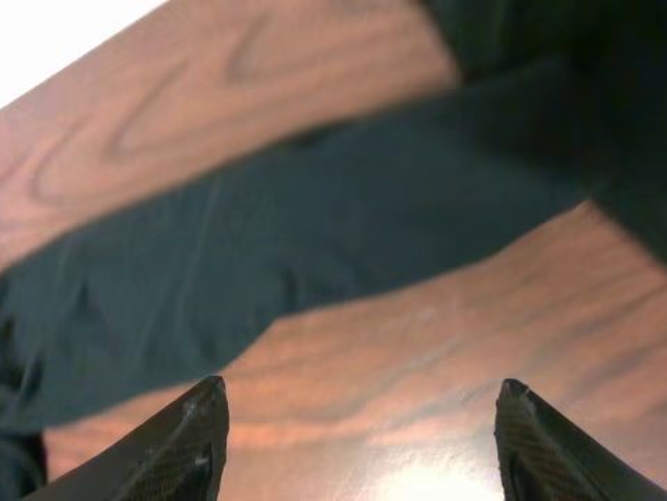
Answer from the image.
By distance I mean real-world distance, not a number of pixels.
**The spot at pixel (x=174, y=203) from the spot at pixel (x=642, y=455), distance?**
319 millimetres

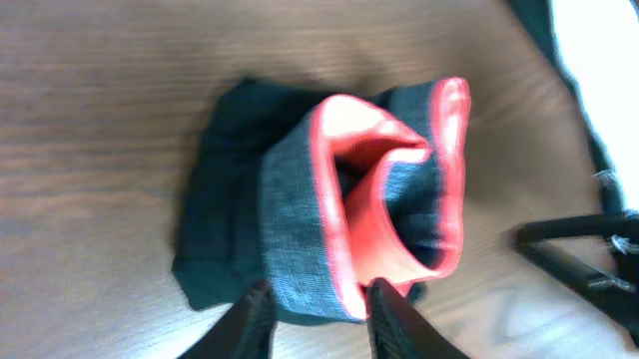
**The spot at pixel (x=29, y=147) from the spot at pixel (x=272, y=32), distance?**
200 millimetres

